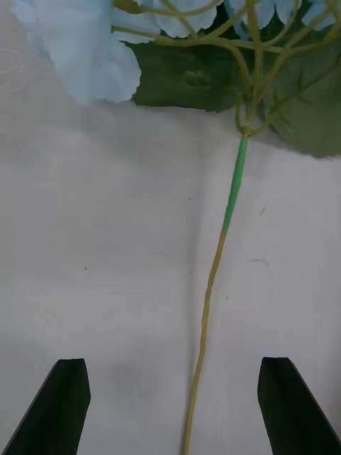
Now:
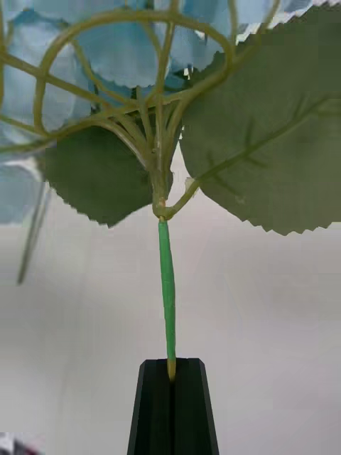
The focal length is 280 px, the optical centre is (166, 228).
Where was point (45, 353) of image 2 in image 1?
out of view
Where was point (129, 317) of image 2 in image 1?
out of view
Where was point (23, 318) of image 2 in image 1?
out of view
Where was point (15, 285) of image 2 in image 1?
out of view
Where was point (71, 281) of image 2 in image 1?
out of view
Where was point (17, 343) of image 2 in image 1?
out of view
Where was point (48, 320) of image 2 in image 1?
out of view
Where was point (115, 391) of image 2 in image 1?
out of view
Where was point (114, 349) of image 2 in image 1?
out of view
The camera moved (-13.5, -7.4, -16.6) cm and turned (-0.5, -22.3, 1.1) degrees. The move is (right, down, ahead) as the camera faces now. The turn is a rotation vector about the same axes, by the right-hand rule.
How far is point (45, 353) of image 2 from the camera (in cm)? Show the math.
Same point in image 1: out of view, so can't triangulate
Estimated depth ≈ 43.0 cm
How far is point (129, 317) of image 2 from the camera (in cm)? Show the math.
Same point in image 1: out of view, so can't triangulate
Estimated depth ≈ 38.1 cm
